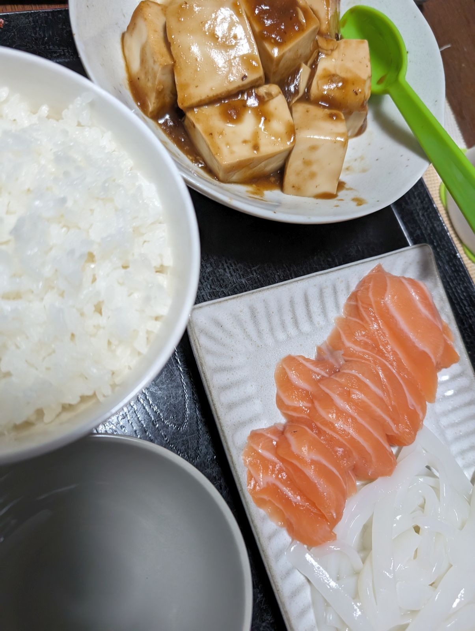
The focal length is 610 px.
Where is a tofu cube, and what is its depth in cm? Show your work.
Location: (243, 133)
Edges: (195, 144), (292, 123)
Size in pixels = sqrt((292 - 195)^2 + (144 - 123)^2) = 99 px
True size: about 3.8 cm
Distance = focal length * true size / size in pixels = 610 * 3.8 / 99 = 23.4 cm
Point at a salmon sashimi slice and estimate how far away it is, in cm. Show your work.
Location: (402, 323)
Edges: (367, 274), (434, 399)
Size in pixels = sqrt((434 - 367)^2 + (399 - 274)^2) = 142 px
True size: about 6.0 cm
Distance = focal length * true size / size in pixels = 610 * 6.0 / 142 = 25.8 cm
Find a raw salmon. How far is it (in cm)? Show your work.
Location: (349, 406)
Edges: (275, 521), (424, 286)
Size in pixels = sqrt((424 - 275)^2 + (521 - 286)^2) = 278 px
True size: about 11.1 cm
Distance = focal length * true size / size in pixels = 610 * 11.1 / 278 = 24.4 cm
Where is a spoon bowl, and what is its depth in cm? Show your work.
Location: (379, 45)
Edges: (358, 6), (395, 81)
Size in pixels = sqrt((395 - 358)^2 + (81 - 6)^2) = 84 px
True size: about 3.8 cm
Distance = focal length * true size / size in pixels = 610 * 3.8 / 84 = 27.6 cm
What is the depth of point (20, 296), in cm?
17.7
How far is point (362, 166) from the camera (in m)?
0.271
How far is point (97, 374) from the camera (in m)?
0.174
